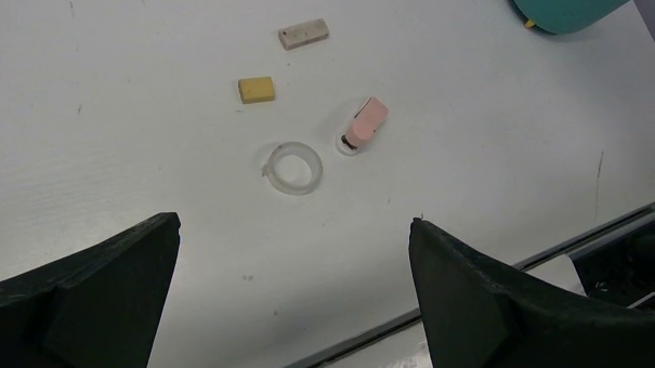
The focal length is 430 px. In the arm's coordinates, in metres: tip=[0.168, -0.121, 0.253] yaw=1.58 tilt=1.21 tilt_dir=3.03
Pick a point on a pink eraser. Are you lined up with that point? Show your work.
Pink eraser: pixel (371, 115)
Spot straight below the gripper: (216, 276)
Offset right in the image ≈ 0.136 m
Offset up in the image ≈ 0.159 m
Image right, in the arm's axes = (cos(yaw), sin(yaw)) = (cos(1.58), sin(1.58)) = (-0.009, 1.000)
Image up, in the arm's axes = (-sin(yaw), cos(yaw)) = (-1.000, -0.009)
Move = offset right × image right + offset up × image up = 0.136 × (-0.009, 1.000) + 0.159 × (-1.000, -0.009) = (-0.160, 0.135) m
Goal = tip + move = (0.168, -0.121) + (-0.160, 0.135) = (0.008, 0.014) m
Distance to move = √((-0.160)² + 0.135²) = 0.209 m
Lined up (within 0.02 m)? 0.209 ≥ 0.02, so no
